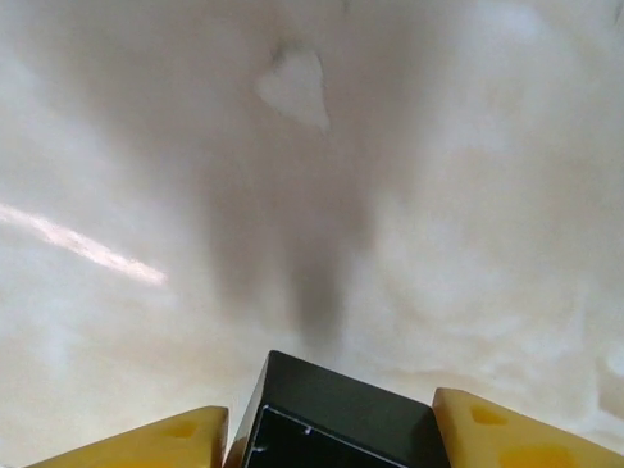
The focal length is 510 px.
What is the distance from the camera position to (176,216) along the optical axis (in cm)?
9.7

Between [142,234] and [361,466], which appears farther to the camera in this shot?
[142,234]

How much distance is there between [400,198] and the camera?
0.097 m

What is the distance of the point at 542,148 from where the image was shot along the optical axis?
0.314ft

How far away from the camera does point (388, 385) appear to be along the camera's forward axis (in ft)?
0.349

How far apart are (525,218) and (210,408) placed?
0.226ft

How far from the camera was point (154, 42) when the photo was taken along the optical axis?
3.54 inches

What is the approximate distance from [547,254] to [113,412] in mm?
96

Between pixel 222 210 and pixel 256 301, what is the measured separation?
2.0 cm

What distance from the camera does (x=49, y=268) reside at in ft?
0.326

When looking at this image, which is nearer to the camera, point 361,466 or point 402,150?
point 361,466

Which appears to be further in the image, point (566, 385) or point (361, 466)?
point (566, 385)

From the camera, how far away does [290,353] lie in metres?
0.104

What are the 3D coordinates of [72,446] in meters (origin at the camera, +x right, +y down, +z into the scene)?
(-0.052, 0.046, 0.109)

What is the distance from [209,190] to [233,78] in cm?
2.1

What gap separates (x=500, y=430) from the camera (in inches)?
3.00

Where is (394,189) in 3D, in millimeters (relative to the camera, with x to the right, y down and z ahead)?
(16, -9, 97)

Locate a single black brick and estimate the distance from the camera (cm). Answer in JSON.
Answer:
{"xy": [333, 454], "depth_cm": 7.2}
